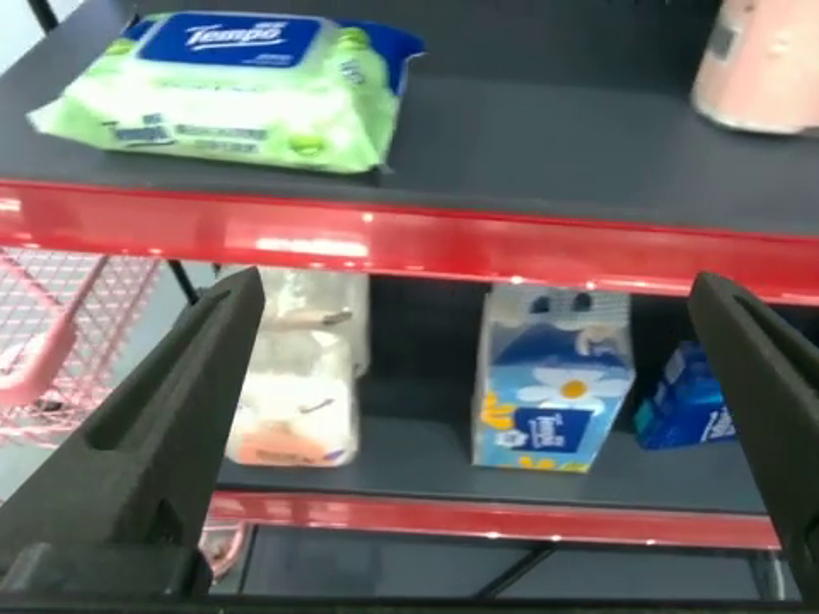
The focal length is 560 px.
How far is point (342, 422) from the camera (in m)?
0.593
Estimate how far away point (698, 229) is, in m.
0.310
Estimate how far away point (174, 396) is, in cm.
8.8
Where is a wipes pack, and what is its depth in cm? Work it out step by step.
Location: (231, 94)
Opposite edges: (84, 70), (399, 102)
Span in the image = sqrt((399 - 84)^2 + (102 - 70)^2) = 317 px
Real span: about 17.9 cm
Depth = focal length * real span / span in the image = 560 * 17.9 / 317 = 31.6 cm
